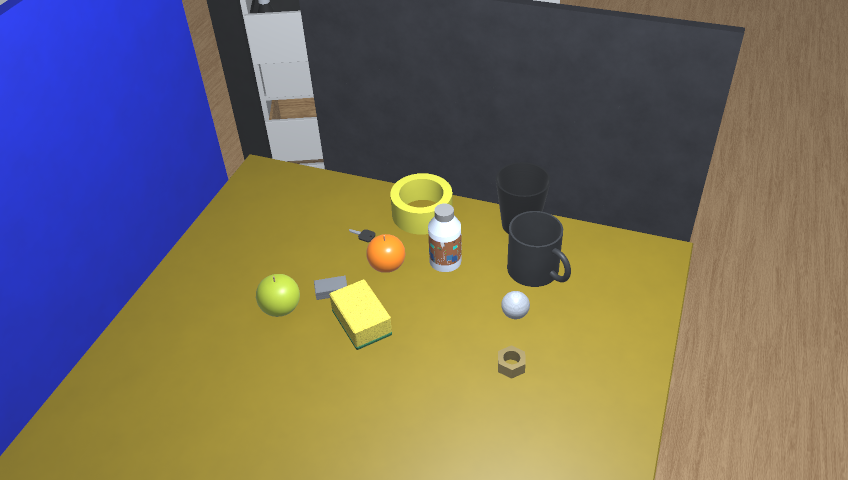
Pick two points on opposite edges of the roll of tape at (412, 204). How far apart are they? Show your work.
Physical span ≈ 10.1 cm
Edge pixels: (391, 206), (451, 201)
Apparent span = sqrt((451 - 391)^2 + (206 - 201)^2) = 60 px
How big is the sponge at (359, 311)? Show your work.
Physical span ≈ 9.7 cm
Edge pixels: (344, 287), (377, 340)
Apparent span = sqrt((377 - 344)^2 + (340 - 287)^2) = 62 px
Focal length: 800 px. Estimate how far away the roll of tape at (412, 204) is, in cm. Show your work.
Depth = focal length * physical span / apparent span = 800 * 10.1 / 60 = 134.7 cm
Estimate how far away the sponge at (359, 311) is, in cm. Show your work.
Depth = focal length * physical span / apparent span = 800 * 9.7 / 62 = 125.2 cm
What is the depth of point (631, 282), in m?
1.27
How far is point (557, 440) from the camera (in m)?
1.07
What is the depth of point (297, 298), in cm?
122.6
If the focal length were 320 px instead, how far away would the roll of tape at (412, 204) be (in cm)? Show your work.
Depth = focal length * physical span / apparent span = 320 * 10.1 / 60 = 53.9 cm
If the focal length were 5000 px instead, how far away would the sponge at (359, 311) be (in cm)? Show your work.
Depth = focal length * physical span / apparent span = 5000 * 9.7 / 62 = 782.3 cm
